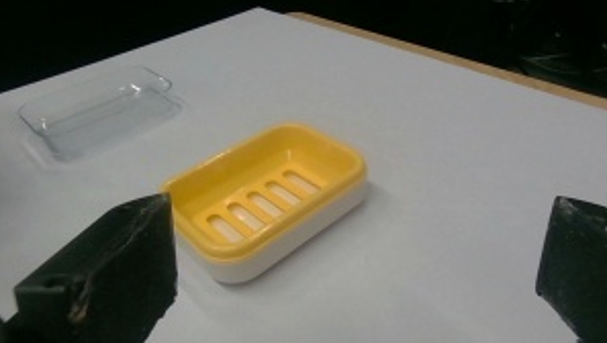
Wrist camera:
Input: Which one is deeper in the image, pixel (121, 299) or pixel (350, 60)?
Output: pixel (350, 60)
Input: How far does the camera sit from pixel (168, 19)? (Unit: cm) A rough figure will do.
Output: 99
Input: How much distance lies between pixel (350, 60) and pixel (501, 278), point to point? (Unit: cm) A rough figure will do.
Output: 35
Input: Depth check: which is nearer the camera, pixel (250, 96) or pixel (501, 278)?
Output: pixel (501, 278)
